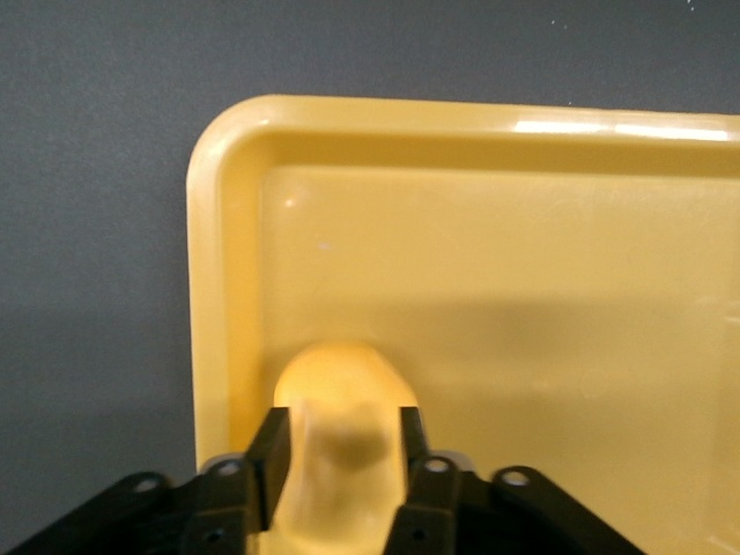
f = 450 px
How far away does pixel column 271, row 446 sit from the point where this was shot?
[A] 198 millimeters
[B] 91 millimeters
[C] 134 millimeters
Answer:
C
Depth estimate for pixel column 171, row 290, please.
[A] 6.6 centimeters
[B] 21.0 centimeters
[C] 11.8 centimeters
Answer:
B
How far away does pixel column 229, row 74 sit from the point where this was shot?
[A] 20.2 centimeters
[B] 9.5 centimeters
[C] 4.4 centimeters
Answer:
A
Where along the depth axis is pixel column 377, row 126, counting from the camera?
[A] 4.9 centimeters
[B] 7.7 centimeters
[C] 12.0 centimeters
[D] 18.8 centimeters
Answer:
D
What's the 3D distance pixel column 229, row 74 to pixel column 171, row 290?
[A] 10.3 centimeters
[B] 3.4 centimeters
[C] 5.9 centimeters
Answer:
A
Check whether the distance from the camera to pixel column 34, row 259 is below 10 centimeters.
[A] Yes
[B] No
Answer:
B
